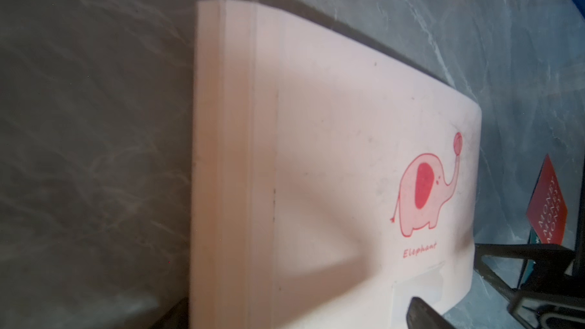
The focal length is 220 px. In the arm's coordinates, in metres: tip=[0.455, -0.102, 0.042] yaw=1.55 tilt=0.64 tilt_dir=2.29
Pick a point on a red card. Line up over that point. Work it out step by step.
Red card: pixel (548, 212)
Spot straight below the gripper: (281, 284)
Gap right in the picture ≈ 0.398 m
Gap up in the picture ≈ 0.004 m
Picture right, in the arm's axes = (cos(yaw), sin(yaw)) = (cos(1.55), sin(1.55)) = (0.021, 1.000)
Picture up, in the arm's axes = (-sin(yaw), cos(yaw)) = (-1.000, 0.021)
Move = gap right · picture right + gap up · picture up = 0.398 · (0.021, 1.000) + 0.004 · (-1.000, 0.021) = (0.004, 0.398) m
Goal = tip + move = (0.455, -0.102) + (0.004, 0.398) = (0.459, 0.296) m
Distance to move = √(0.004² + 0.398²) = 0.398 m
Lined up before moving (within 0.02 m)? 0.398 ≥ 0.02, so no
